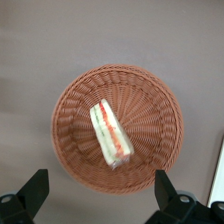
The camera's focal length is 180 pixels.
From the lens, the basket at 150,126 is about 43.6 cm away.
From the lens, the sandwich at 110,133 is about 36.1 cm away.
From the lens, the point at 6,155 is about 46.9 cm away.
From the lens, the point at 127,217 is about 47.2 cm away.
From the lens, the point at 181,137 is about 39.1 cm away.
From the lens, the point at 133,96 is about 43.2 cm away.
